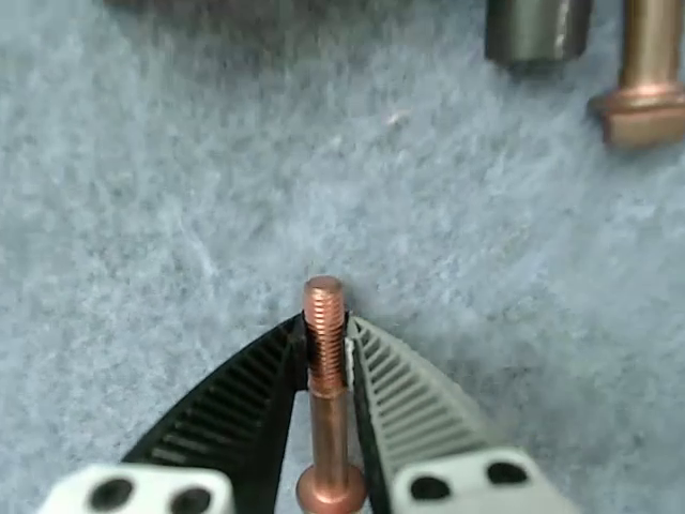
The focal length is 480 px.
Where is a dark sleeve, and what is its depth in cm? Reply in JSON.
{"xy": [537, 26], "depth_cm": 8.4}
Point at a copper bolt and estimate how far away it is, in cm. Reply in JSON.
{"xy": [326, 365], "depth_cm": 12.0}
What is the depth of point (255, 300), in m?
0.128
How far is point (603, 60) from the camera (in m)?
0.100
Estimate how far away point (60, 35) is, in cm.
10.1
